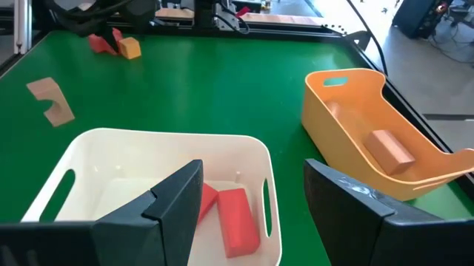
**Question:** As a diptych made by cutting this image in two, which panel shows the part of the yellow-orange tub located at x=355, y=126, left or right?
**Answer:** right

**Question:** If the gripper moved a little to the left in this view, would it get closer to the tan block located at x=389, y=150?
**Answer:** no

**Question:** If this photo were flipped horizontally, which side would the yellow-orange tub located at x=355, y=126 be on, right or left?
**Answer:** left

